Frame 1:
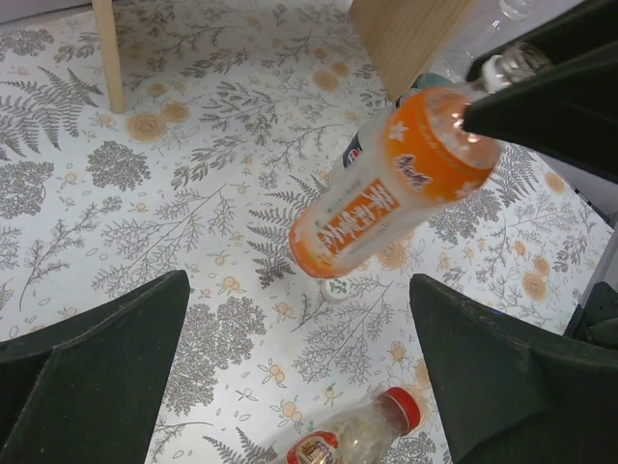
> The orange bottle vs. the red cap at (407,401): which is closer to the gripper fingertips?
The orange bottle
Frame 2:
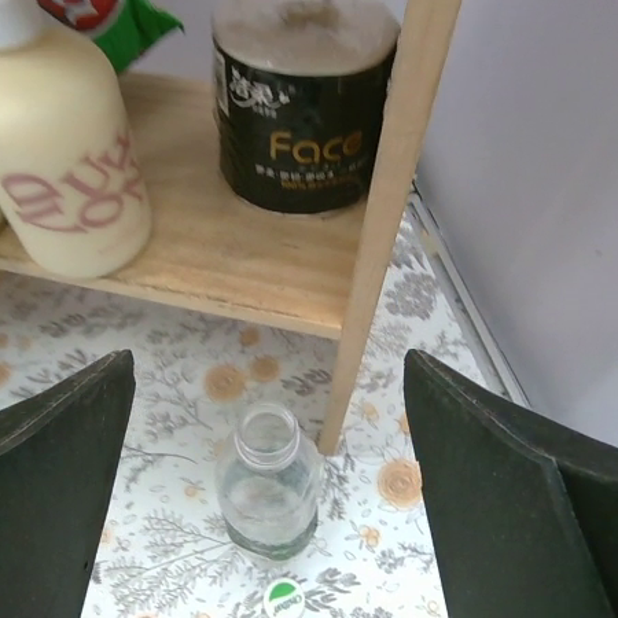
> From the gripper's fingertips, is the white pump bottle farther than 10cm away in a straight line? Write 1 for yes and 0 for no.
1
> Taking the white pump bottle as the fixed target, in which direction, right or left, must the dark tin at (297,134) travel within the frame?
Left
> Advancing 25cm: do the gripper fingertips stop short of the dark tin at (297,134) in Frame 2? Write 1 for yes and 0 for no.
0
